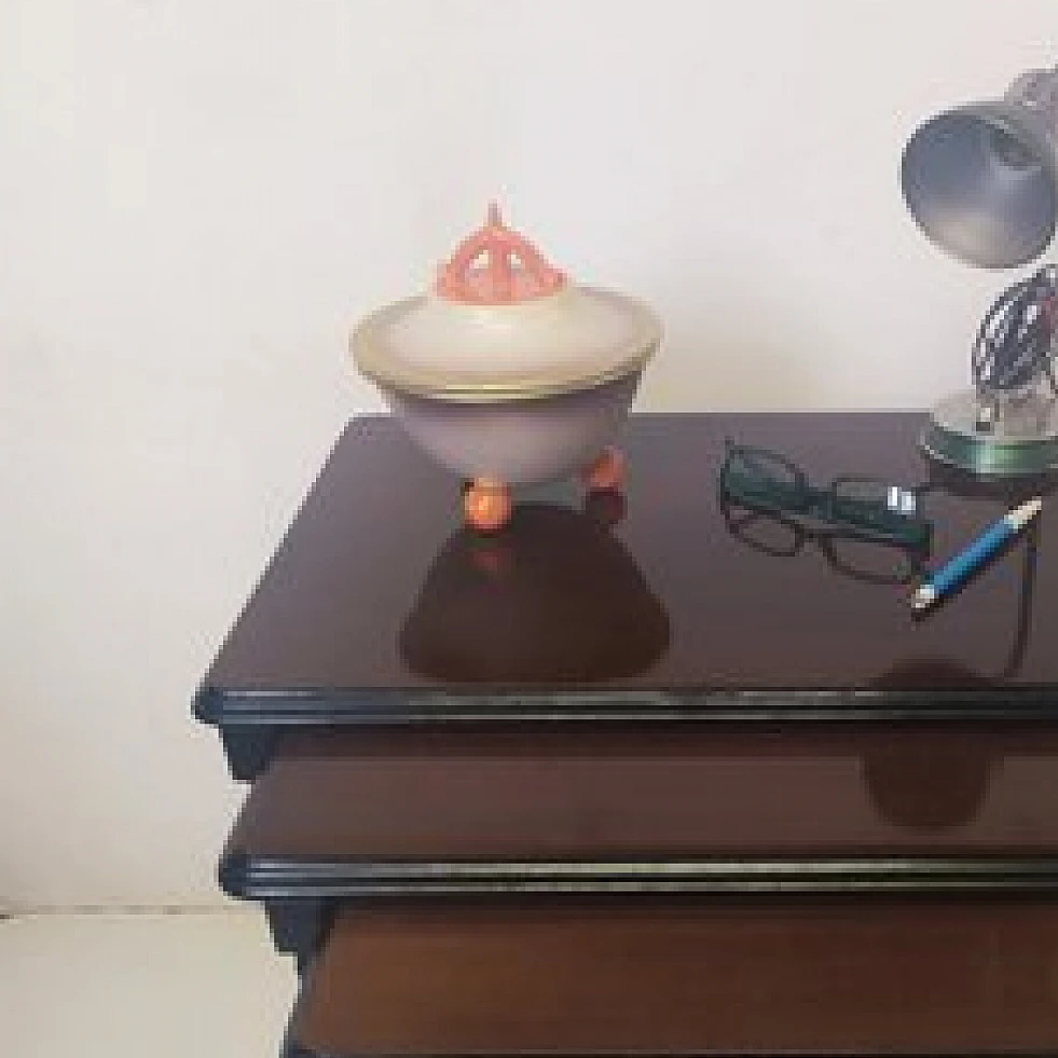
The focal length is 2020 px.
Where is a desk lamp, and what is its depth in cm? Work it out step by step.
Position in the image: (1008, 228)
Endpoints: (1008, 473), (1013, 83)
Size in the image = sqrt((1013 - 1008)^2 + (473 - 83)^2) = 390 px
Actual size: about 24.3 cm
Distance from the camera = focal length * actual size / size in the image = 2020 * 24.3 / 390 = 125.9 cm
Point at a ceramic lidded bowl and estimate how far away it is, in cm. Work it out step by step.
Position in the image: (510, 369)
Endpoints: (369, 317), (626, 414)
Size in the image = sqrt((626 - 369)^2 + (414 - 317)^2) = 275 px
Actual size: about 16.3 cm
Distance from the camera = focal length * actual size / size in the image = 2020 * 16.3 / 275 = 119.7 cm
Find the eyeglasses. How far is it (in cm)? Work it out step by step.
Position in the image: (823, 517)
Endpoints: (718, 483), (926, 548)
Size in the image = sqrt((926 - 718)^2 + (548 - 483)^2) = 218 px
Actual size: about 13.7 cm
Distance from the camera = focal length * actual size / size in the image = 2020 * 13.7 / 218 = 126.9 cm
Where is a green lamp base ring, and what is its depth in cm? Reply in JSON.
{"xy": [1003, 436], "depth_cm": 131.5}
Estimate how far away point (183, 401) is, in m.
1.56
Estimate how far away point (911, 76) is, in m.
1.39
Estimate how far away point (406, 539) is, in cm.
127.3
